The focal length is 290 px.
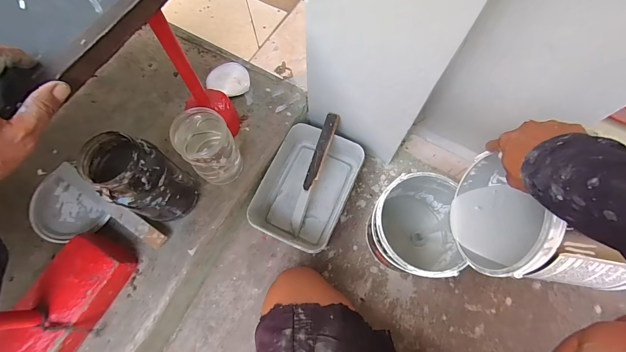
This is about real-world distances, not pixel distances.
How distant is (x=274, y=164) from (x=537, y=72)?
21.99 inches

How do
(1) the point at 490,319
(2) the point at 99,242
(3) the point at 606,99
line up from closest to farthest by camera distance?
(3) the point at 606,99, (2) the point at 99,242, (1) the point at 490,319

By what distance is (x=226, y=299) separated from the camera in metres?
0.675

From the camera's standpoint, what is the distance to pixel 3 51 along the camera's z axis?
26.1 cm

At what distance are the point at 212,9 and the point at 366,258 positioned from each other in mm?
783

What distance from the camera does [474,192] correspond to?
511 millimetres

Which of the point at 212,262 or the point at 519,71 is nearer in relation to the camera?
the point at 519,71

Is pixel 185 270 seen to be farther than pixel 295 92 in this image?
No

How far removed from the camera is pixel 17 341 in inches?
18.80

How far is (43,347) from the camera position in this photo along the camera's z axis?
48.6 cm

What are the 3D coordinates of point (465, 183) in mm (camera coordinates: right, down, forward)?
(263, 14, 507)

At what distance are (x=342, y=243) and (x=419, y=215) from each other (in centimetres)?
20.3

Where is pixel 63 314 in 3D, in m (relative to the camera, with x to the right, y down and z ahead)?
(-0.421, 0.235, 0.497)

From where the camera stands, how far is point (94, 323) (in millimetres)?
541

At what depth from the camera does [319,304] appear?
1.635 ft

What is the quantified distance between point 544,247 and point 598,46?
10.28 inches

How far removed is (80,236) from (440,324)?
742mm

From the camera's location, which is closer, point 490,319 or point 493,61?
point 493,61

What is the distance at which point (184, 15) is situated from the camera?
0.813m

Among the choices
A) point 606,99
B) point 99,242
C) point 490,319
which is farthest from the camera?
point 490,319

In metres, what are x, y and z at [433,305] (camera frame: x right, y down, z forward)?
(0.267, 0.287, 0.651)

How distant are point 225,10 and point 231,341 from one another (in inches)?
33.27

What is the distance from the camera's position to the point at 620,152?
26.8cm
